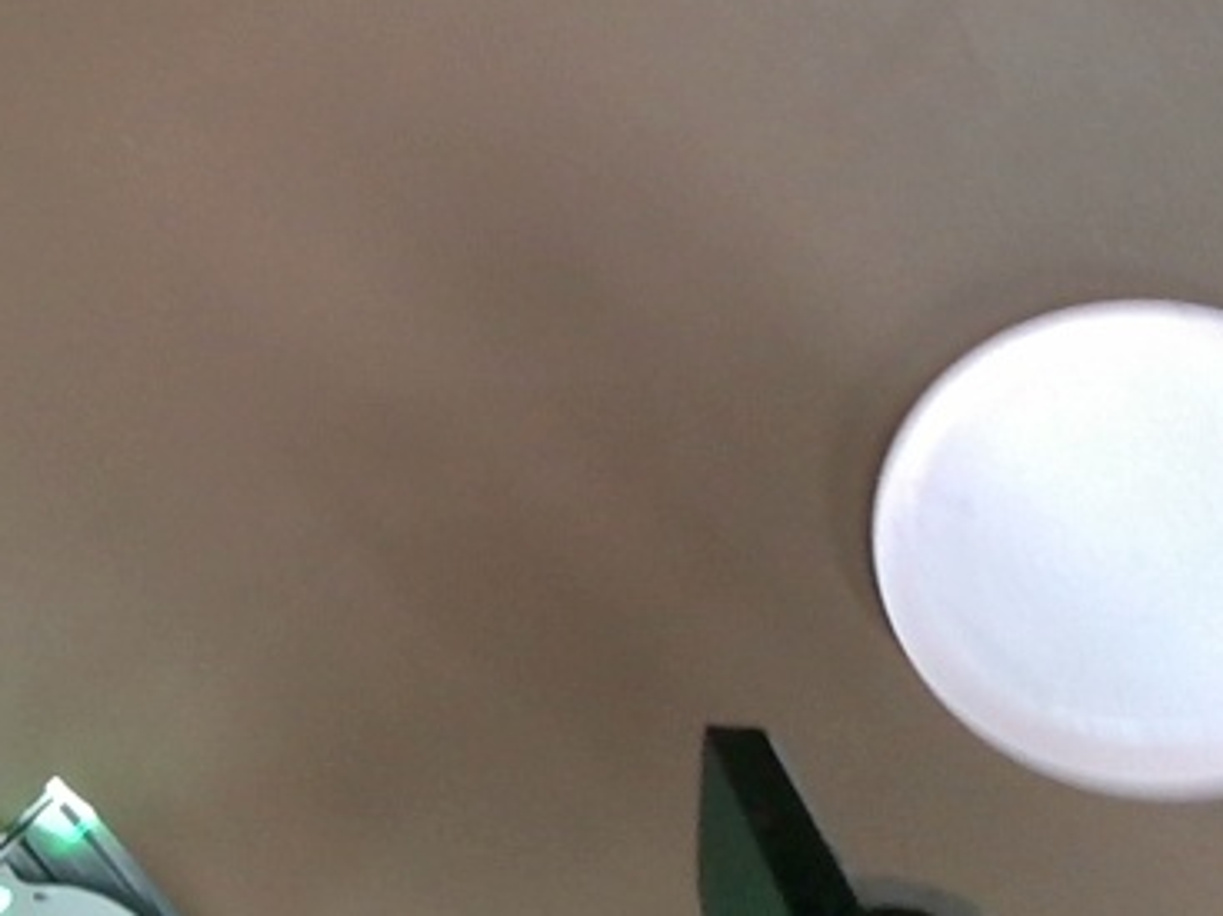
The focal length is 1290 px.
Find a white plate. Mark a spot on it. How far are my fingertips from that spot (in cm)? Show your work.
Where the fingertips would meet: pixel (336, 757), depth ≈ 16.4 cm
White plate: pixel (1158, 541), depth ≈ 48.2 cm
Forward = object depth − fingertip depth = 48.2 − 16.4 = 31.8 cm
Right of the fingertips ≈ 28.8 cm
Down from the fingertips ≈ 3.6 cm
Total distance = √(forward² + right² + down²) = √(31.8² + 28.8² + 3.6²) = 43.1 cm
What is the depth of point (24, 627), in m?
0.668
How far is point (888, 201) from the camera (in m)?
0.501
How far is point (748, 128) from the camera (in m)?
0.515
